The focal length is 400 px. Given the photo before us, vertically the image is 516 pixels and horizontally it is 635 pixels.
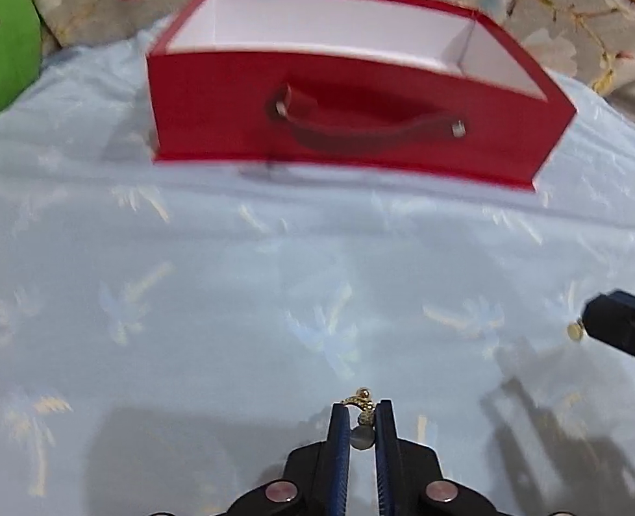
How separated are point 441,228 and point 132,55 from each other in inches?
16.05

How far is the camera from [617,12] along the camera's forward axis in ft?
1.404

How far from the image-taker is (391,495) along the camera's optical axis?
74 mm

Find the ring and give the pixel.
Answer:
(576,331)

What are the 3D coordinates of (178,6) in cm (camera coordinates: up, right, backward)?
(34.7, -19.6, -44.4)

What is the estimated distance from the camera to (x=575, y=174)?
0.375 meters

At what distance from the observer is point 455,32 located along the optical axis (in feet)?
1.403

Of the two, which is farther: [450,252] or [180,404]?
[450,252]

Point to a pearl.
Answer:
(361, 401)

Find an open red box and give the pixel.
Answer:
(348, 103)

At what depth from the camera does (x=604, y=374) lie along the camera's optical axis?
18.9 cm

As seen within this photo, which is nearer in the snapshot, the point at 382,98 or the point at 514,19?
the point at 382,98

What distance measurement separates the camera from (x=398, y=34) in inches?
17.16

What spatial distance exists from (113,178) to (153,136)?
6.8cm

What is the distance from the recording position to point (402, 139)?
0.877ft

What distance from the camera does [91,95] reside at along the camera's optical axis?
0.359m

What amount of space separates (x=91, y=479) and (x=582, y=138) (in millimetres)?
619

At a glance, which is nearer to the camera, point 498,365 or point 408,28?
point 498,365

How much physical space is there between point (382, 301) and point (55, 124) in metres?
0.365

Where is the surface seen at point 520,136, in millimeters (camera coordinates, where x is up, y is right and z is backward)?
(102, 158, -281)
